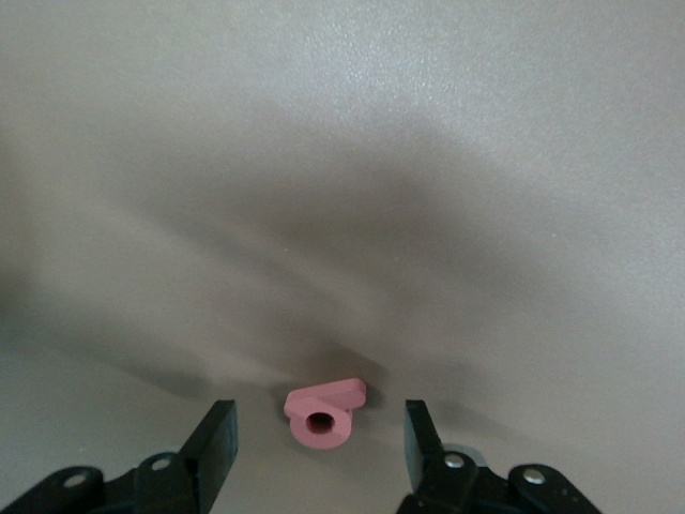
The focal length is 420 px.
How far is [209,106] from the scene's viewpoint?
5.41 inches

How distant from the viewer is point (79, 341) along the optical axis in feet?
0.547

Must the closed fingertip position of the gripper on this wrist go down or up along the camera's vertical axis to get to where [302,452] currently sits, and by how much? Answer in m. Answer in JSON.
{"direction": "down", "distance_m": 0.019}

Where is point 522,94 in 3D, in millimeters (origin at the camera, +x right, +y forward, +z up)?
(56, 131, 53)

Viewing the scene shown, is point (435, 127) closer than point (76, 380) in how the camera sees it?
Yes

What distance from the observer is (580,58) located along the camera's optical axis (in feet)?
0.416

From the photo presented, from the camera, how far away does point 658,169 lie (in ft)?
0.443

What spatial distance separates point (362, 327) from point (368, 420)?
4.2cm

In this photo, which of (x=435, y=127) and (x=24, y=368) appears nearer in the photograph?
(x=435, y=127)

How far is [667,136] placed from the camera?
0.132 m

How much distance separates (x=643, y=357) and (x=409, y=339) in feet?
0.290

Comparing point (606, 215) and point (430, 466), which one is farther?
point (606, 215)

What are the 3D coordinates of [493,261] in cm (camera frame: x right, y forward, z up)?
(5.3, 14.7, 0.0)

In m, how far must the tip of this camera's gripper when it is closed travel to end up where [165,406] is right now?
0.066

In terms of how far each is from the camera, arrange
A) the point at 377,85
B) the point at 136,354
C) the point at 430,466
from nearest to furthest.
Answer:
the point at 430,466
the point at 377,85
the point at 136,354

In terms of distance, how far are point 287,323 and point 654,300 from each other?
134 millimetres

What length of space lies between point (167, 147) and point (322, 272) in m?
0.069

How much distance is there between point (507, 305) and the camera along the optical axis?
15.2 cm

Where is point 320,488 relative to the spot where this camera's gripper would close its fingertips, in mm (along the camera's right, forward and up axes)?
(-1, 17, -38)

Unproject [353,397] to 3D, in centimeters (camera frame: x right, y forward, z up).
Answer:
(0.3, 16.0, -5.3)

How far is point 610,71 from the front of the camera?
0.418 ft

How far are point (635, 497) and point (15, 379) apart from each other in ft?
0.873

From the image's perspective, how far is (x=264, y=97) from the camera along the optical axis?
13.6 cm

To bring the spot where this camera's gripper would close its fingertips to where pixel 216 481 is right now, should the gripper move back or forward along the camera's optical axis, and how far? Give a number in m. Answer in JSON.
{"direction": "back", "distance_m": 0.028}

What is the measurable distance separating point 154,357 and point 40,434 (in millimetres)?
70

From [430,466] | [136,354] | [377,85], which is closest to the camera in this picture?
[430,466]

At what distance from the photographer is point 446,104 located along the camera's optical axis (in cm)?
13.3
